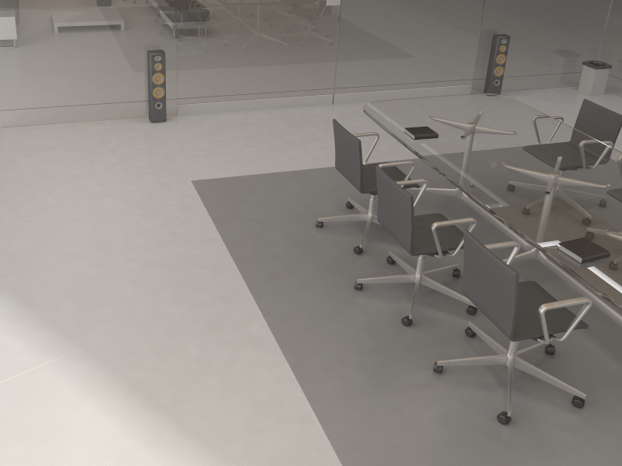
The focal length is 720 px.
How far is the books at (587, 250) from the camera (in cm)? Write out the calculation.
Opposite edges: (558, 243), (610, 256)
Real size ≈ 26.1 cm
Size in pixels = √((610 - 558)² + (256 - 243)²) = 54 px
Depth = focal length × real size / size in pixels = 720 × 26.1 / 54 = 348.0 cm
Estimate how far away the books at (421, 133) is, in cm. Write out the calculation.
Opposite edges: (406, 134), (437, 132)
Real size ≈ 21.0 cm
Size in pixels = √((437 - 406)² + (134 - 132)²) = 31 px
Depth = focal length × real size / size in pixels = 720 × 21.0 / 31 = 487.7 cm
